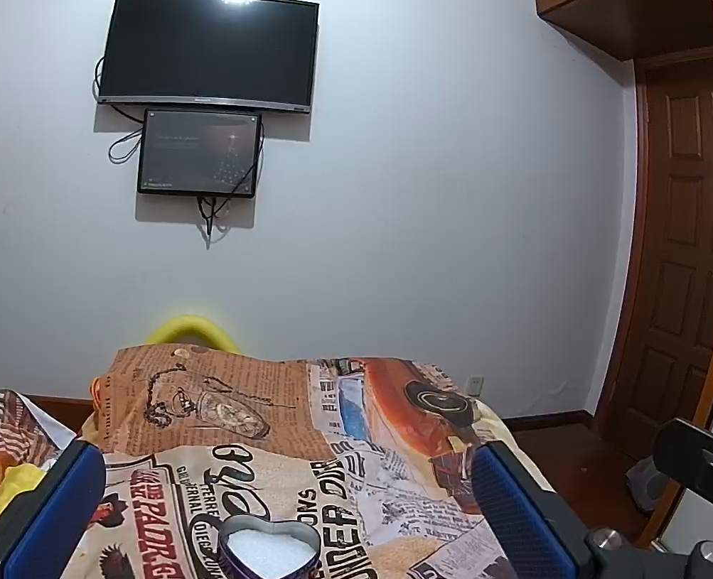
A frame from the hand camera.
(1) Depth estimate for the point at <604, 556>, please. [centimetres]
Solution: Depth: 6 centimetres.
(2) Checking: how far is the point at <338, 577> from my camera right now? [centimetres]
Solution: About 35 centimetres.
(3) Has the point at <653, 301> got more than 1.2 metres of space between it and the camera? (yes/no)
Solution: yes
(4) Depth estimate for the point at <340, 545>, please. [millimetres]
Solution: About 418 millimetres from the camera.
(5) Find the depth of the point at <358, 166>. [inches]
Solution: Looks like 62 inches.
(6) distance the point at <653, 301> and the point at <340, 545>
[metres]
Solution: roughly 2.07 metres
